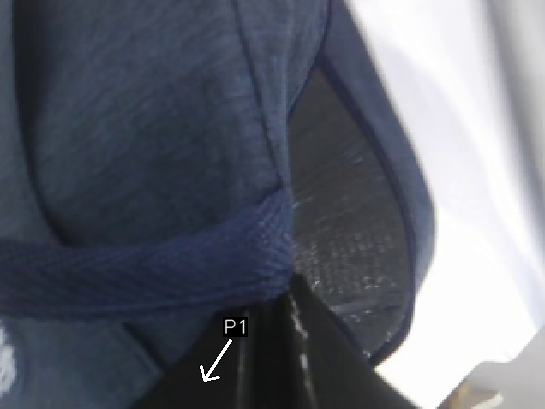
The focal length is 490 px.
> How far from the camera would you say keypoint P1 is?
75 mm
